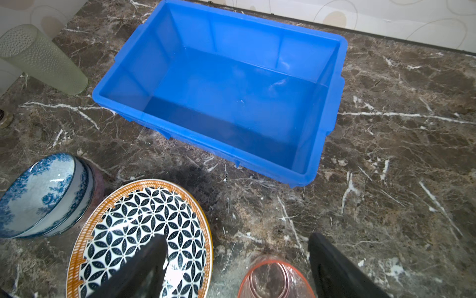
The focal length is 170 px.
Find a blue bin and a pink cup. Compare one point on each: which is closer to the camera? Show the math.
Blue bin: at (232, 33), depth: about 33.6 cm
Pink cup: at (275, 279), depth: about 25.4 cm
Comparison: 25.4 < 33.6
Closer to the camera: pink cup
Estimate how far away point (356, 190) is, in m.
0.29
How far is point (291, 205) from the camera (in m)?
0.29
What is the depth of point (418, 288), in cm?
23.8
